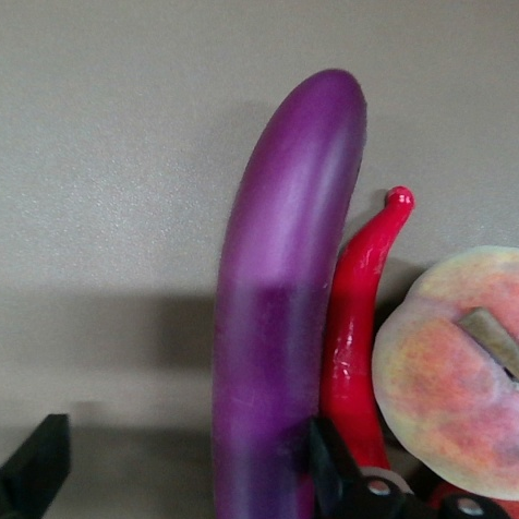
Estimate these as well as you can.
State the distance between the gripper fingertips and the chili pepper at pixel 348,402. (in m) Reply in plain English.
From the fingertips, the distance to the chili pepper at pixel 348,402 comes to 0.060 meters.
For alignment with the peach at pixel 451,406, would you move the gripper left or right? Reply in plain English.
The side of the gripper that the peach at pixel 451,406 is on is the right.
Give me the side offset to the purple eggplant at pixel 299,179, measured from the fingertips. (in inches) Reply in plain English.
Relative to the jaws, the side-to-side position of the purple eggplant at pixel 299,179 is 1.4 inches to the right.
